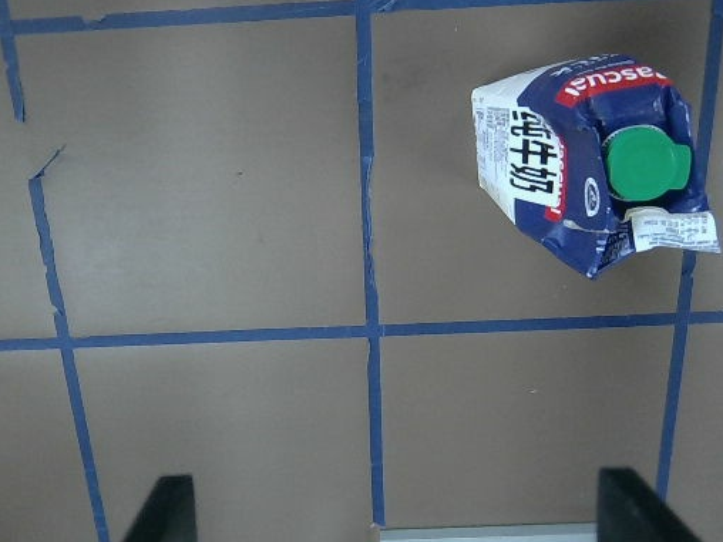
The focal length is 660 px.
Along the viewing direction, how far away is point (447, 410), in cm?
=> 54.5
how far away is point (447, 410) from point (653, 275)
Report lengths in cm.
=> 19.2
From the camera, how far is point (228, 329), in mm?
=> 520
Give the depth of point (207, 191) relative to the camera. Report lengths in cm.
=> 48.1
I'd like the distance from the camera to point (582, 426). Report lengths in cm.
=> 55.0
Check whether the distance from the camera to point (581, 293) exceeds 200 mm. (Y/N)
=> Y.
